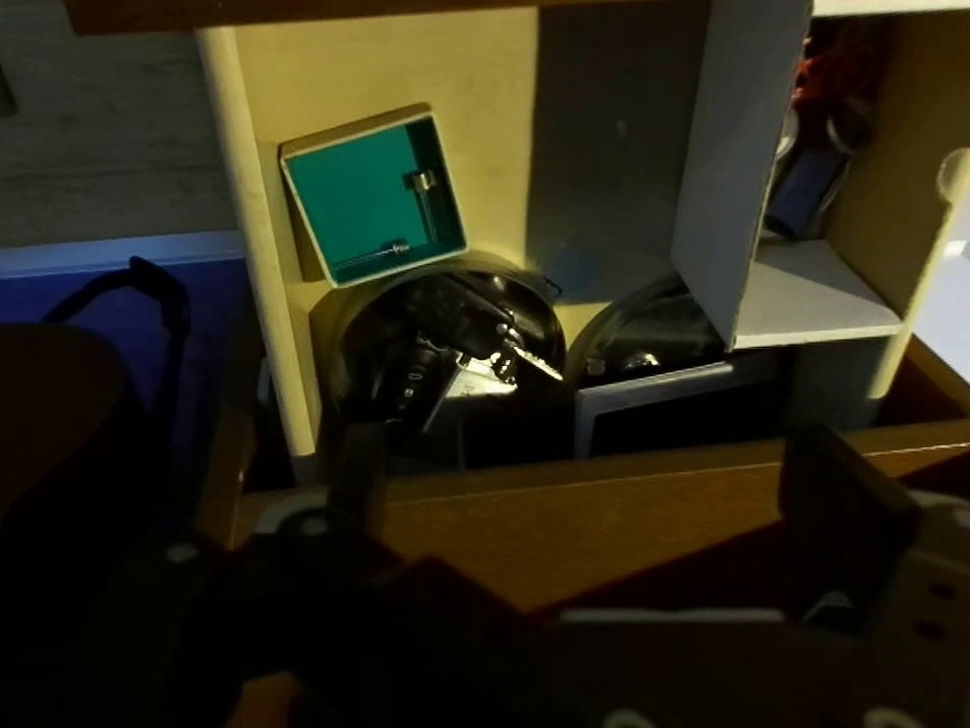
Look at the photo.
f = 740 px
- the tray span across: 7.2 cm
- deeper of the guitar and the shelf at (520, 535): the guitar
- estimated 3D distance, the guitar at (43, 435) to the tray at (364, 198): 51.7 cm
